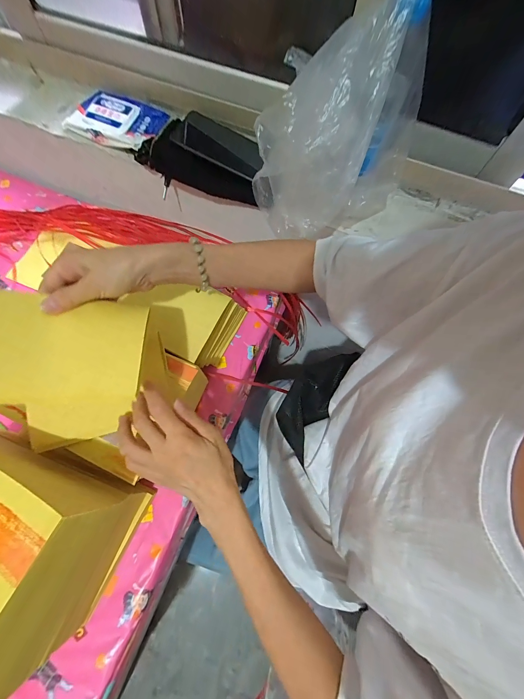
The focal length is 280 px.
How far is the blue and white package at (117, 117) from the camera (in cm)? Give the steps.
Endpoints: (63, 124), (171, 118)
Physical size ≈ 18.8 cm
Apparent size = √((171 − 63)² + (124 − 118)²) = 108 px
Depth = focal length × physical size ÷ apparent size = 280 × 18.8 ÷ 108 = 48.7 cm
